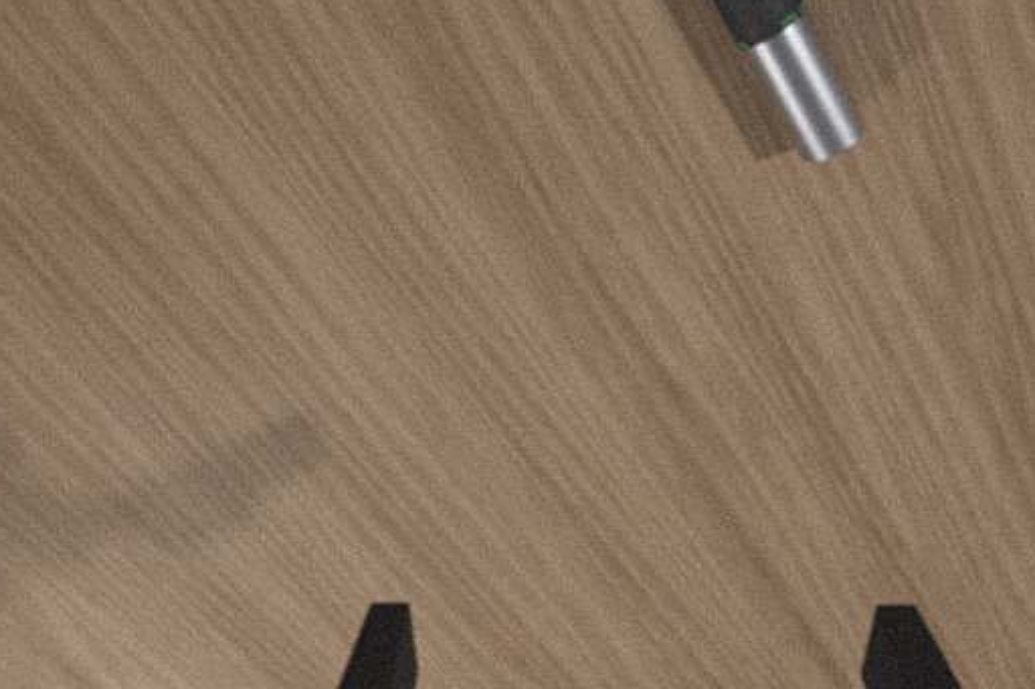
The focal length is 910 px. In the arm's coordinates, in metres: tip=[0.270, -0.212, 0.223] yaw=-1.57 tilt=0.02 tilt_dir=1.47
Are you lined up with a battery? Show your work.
Battery: at (773, 27)
Going straight down, the gripper lands at: (622, 266)
Gap right in the picture ~ 0.033 m
Gap up in the picture ~ 0.071 m
Picture right, in the arm's axes = (cos(yaw), sin(yaw)) = (cos(-1.57), sin(-1.57)) = (0.001, -1.000)
Picture up, in the arm's axes = (-sin(yaw), cos(yaw)) = (1.000, 0.001)
Move = gap right * picture right + gap up * picture up = 0.033 * (0.001, -1.000) + 0.071 * (1.000, 0.001) = (0.071, -0.033) m
Target = tip + move = (0.270, -0.212) + (0.071, -0.033) = (0.341, -0.245) m
Length of the move = sqrt(0.071**2 + (-0.033)**2) = 0.078 m
Lined up (within 0.02 m)? 0.078 >= 0.02, so no
